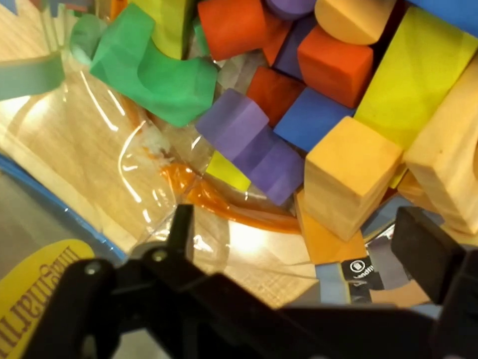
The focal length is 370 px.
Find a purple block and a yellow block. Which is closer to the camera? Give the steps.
Purple block: at (230, 123), depth ≈ 22.3 cm
Yellow block: at (432, 49), depth ≈ 17.7 cm
Depths: 17.7 < 22.3
Answer: yellow block
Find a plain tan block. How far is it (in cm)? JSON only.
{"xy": [463, 156], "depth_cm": 17.3}
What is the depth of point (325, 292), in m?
0.216
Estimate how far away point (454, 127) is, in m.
0.169
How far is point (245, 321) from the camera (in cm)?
8.1
